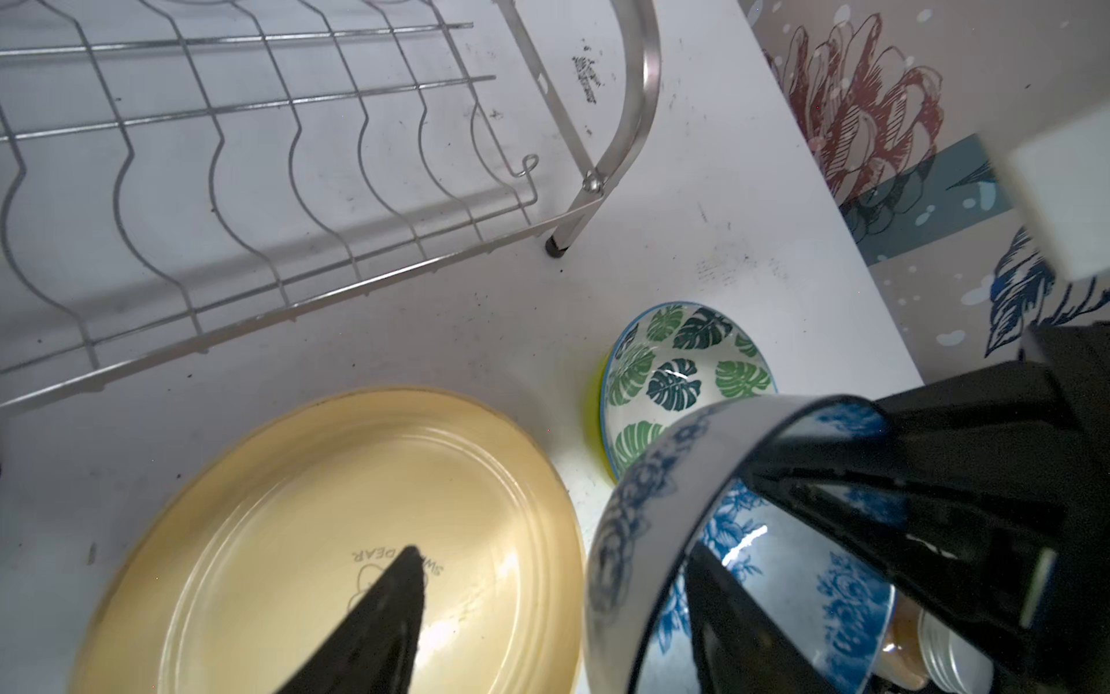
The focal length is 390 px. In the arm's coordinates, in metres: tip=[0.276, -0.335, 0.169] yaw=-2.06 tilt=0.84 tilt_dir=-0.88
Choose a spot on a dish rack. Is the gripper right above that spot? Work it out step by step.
Dish rack: pixel (198, 215)
Where the gripper would land: (453, 509)
Offset right in the image ≈ -0.146 m
Offset up in the image ≈ 0.146 m
Image right, in the arm's axes = (cos(yaw), sin(yaw)) = (cos(-2.06), sin(-2.06)) = (-0.470, -0.883)
Image up, in the arm's axes = (-sin(yaw), cos(yaw)) = (0.883, -0.470)
Move = offset right * image right + offset up * image up = -0.146 * (-0.470, -0.883) + 0.146 * (0.883, -0.470) = (0.198, 0.060) m
New position = tip + move = (0.276, -0.335) + (0.198, 0.060) = (0.474, -0.275) m
Length of the move = sqrt(0.198^2 + 0.060^2) = 0.207 m
Lined up (within 0.02 m)? 0.207 >= 0.02, so no
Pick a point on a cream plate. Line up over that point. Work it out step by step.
Cream plate: pixel (379, 471)
Where the gripper would land: (453, 509)
Offset right in the image ≈ -0.040 m
Offset up in the image ≈ 0.020 m
Image right, in the arm's axes = (cos(yaw), sin(yaw)) = (cos(-2.06), sin(-2.06)) = (-0.470, -0.883)
Image up, in the arm's axes = (-sin(yaw), cos(yaw)) = (0.883, -0.470)
Move = offset right * image right + offset up * image up = -0.040 * (-0.470, -0.883) + 0.020 * (0.883, -0.470) = (0.036, 0.026) m
New position = tip + move = (0.276, -0.335) + (0.036, 0.026) = (0.312, -0.309) m
Length of the move = sqrt(0.036^2 + 0.026^2) = 0.044 m
Lined up to begin with (within 0.02 m)? 0.044 >= 0.02, so no
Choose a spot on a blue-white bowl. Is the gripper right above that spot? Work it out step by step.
Blue-white bowl: pixel (680, 499)
Where the gripper would land: (453, 509)
Offset right in the image ≈ 0.018 m
Offset up in the image ≈ 0.014 m
Image right, in the arm's axes = (cos(yaw), sin(yaw)) = (cos(-2.06), sin(-2.06)) = (-0.470, -0.883)
Image up, in the arm's axes = (-sin(yaw), cos(yaw)) = (0.883, -0.470)
Move = offset right * image right + offset up * image up = 0.018 * (-0.470, -0.883) + 0.014 * (0.883, -0.470) = (0.004, -0.022) m
New position = tip + move = (0.276, -0.335) + (0.004, -0.022) = (0.280, -0.357) m
Length of the move = sqrt(0.004^2 + (-0.022)^2) = 0.022 m
Lined up (within 0.02 m)? 0.022 >= 0.02, so no
